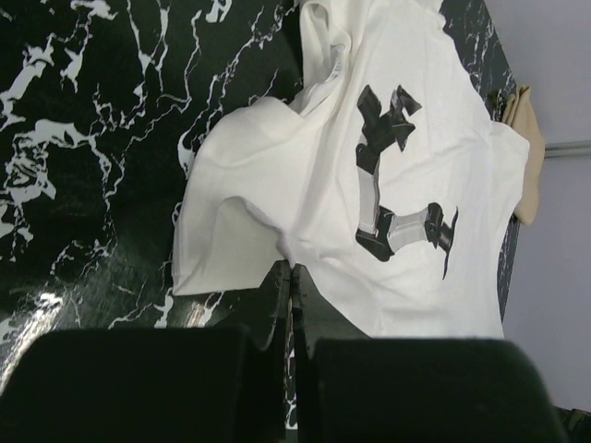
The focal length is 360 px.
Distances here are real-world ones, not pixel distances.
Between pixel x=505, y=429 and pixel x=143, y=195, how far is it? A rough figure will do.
9 in
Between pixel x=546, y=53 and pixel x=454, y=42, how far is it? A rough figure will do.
11 in
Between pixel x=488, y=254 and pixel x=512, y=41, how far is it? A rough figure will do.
16 in
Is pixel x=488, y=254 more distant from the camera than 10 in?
Yes
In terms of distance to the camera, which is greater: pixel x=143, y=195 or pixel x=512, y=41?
Pixel x=512, y=41
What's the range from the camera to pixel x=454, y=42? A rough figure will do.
21 in
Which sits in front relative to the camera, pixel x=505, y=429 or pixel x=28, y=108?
Pixel x=505, y=429
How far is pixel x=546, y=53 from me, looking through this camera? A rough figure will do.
27 in
